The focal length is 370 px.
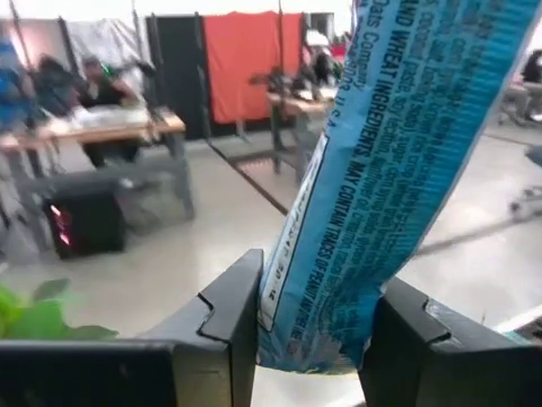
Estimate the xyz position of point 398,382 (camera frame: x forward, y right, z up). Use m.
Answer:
(0.067, 0.024, -0.033)

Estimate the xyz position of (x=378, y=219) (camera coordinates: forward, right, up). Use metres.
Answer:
(0.068, 0.020, -0.003)

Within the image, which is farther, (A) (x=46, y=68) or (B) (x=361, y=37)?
(A) (x=46, y=68)

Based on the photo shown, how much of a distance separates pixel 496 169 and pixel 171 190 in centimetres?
350.5

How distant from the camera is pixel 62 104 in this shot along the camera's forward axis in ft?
9.27

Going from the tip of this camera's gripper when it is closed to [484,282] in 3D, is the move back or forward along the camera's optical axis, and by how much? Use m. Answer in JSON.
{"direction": "forward", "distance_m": 2.141}

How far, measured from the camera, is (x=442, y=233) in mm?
2814

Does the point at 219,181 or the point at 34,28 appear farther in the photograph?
the point at 219,181

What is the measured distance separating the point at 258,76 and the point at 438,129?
403.3cm

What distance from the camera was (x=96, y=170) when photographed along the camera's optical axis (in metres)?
2.64

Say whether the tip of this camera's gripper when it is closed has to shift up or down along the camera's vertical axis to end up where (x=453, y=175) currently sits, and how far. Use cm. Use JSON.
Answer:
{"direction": "up", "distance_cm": 2.5}

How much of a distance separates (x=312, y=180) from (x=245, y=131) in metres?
4.12

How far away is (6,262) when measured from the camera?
252.0 centimetres

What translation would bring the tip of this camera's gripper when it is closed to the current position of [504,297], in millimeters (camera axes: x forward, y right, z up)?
(1992, 1351, -530)

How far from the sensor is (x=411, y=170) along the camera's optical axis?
64 millimetres

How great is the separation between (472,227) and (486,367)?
3244 millimetres

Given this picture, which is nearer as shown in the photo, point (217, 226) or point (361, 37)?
point (361, 37)

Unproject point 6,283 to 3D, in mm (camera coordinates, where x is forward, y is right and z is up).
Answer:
(2300, -1676, -504)

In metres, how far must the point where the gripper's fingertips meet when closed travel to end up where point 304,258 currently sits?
0.04

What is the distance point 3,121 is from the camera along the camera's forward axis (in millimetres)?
2683

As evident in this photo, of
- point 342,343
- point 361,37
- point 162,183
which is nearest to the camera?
point 361,37

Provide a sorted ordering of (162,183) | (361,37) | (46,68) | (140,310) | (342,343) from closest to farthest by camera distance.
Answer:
(361,37) → (342,343) → (140,310) → (46,68) → (162,183)

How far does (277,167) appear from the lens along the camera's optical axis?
14.167ft

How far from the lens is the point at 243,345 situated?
0.07 m

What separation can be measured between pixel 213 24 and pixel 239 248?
2.28 metres

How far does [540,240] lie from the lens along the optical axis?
268.3 centimetres

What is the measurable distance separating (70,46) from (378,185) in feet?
12.00
